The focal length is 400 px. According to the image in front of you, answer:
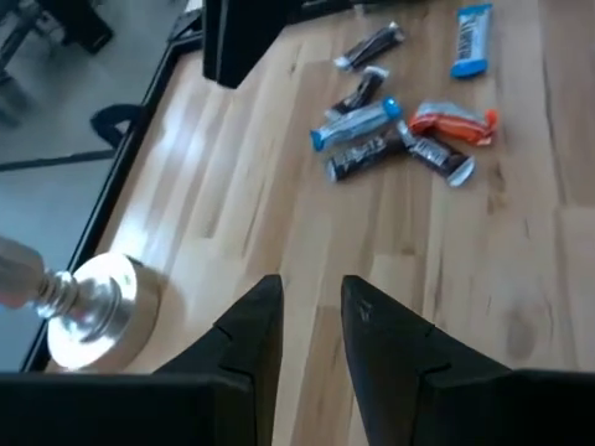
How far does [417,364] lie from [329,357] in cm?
27.8

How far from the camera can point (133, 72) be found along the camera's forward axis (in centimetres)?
270.5

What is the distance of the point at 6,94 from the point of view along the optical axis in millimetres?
3511

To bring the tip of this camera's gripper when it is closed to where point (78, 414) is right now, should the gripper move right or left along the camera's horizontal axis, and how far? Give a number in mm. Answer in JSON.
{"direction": "left", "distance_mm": 25}

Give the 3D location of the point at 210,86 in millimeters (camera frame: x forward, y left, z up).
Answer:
(582, 128, 200)

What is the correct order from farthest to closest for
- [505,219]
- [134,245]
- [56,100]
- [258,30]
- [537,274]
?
[56,100] > [134,245] > [505,219] > [537,274] > [258,30]

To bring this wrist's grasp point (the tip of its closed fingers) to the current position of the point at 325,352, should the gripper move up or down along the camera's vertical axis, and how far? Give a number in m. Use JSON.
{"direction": "down", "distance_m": 0.086}

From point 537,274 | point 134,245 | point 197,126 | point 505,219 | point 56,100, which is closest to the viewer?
point 537,274

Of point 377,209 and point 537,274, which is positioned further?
point 377,209

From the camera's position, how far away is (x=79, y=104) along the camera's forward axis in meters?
2.823

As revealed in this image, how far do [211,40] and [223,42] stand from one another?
0.141 ft

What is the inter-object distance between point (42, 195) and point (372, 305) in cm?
289.0

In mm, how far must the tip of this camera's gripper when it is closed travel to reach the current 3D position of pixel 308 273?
262

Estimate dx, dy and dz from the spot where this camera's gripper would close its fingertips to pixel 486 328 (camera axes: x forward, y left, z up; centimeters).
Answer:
(18.2, -13.0, -5.6)

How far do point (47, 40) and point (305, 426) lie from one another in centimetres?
443.4

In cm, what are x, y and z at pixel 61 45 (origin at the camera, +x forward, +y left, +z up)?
(350.3, 213.0, 160.4)

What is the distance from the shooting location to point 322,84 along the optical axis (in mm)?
483

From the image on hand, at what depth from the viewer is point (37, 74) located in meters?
3.437

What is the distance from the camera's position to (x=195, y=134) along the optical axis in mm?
542

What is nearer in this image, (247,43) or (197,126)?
(247,43)

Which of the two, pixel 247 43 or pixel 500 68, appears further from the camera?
pixel 500 68

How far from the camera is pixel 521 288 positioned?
11.60 inches

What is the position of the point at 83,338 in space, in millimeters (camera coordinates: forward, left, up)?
(389, 214, -116)

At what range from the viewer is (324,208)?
1.304ft

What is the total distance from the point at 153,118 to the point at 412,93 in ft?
1.272

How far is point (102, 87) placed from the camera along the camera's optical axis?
2.796 m

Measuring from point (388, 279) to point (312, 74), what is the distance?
0.943ft
